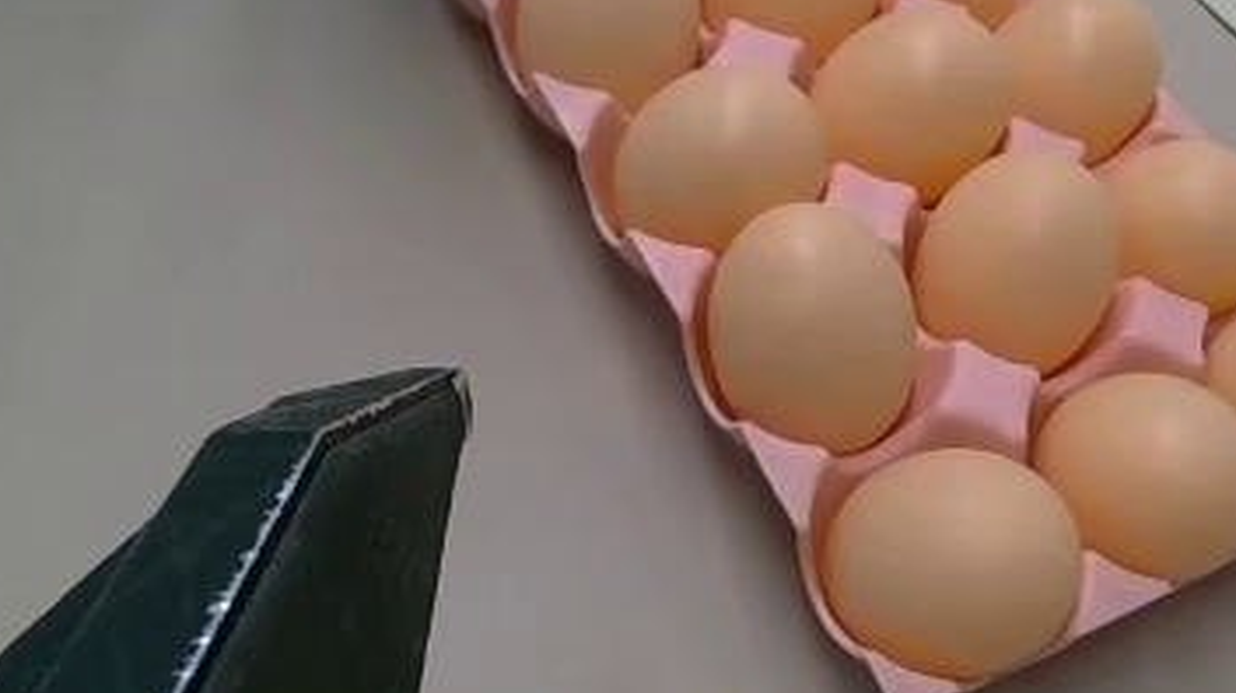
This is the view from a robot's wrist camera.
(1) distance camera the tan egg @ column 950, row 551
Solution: about 8.9 inches
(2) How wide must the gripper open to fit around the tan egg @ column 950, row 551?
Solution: about 1.7 inches
